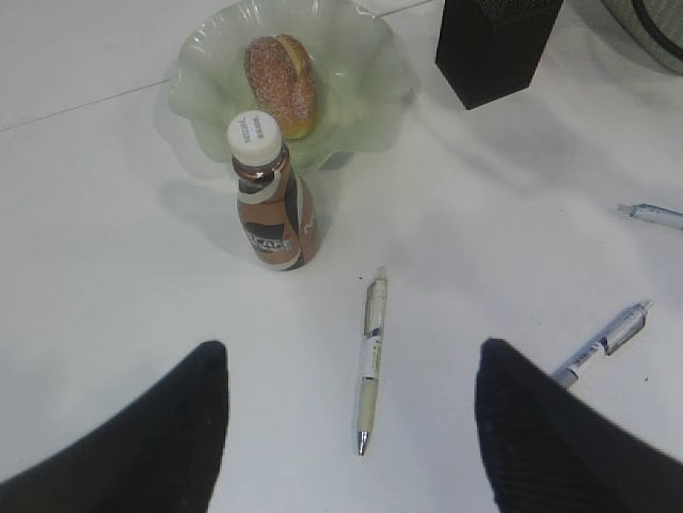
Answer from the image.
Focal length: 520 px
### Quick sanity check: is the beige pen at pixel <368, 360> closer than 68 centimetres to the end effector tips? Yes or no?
yes

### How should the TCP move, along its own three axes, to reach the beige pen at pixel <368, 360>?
right 1.7 centimetres; down 16.2 centimetres; forward 24.7 centimetres

